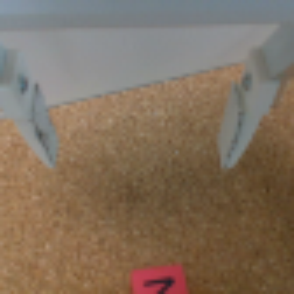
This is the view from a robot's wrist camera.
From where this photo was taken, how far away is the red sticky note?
9.6 inches.
